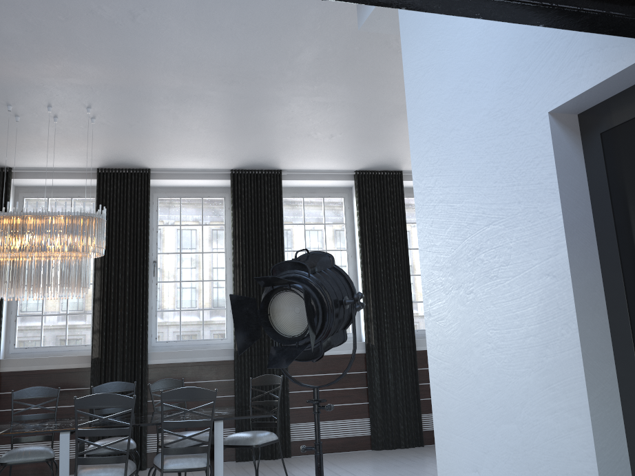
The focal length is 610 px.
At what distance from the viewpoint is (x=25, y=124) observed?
553 cm

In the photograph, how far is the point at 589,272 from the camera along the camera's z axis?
1.86 metres

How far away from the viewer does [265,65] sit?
4.60 metres

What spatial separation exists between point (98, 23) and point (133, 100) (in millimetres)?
1269

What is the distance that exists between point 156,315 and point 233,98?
317 centimetres

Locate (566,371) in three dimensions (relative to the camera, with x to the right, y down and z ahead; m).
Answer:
(0.75, 0.40, 1.86)

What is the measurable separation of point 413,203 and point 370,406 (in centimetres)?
269

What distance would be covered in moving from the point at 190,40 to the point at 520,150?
9.28ft

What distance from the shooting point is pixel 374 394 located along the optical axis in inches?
282

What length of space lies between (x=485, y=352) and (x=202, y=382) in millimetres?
5121

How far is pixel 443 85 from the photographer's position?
8.41 feet

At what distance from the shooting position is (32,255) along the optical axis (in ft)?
16.2

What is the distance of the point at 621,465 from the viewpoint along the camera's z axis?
1772 mm

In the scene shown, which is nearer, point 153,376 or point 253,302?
point 253,302

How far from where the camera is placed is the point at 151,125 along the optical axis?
5.72 meters

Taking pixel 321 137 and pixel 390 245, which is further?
pixel 390 245

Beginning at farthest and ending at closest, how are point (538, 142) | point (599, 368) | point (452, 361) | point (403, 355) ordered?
point (403, 355), point (452, 361), point (538, 142), point (599, 368)

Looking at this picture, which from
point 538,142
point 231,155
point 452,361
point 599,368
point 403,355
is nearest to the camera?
point 599,368

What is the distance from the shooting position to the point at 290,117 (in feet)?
18.7

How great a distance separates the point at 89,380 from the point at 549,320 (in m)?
5.85

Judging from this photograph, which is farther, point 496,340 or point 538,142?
point 496,340

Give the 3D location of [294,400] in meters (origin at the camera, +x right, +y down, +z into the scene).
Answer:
(-0.26, 1.85, 7.05)

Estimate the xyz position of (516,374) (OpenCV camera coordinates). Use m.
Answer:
(0.68, 0.46, 2.10)
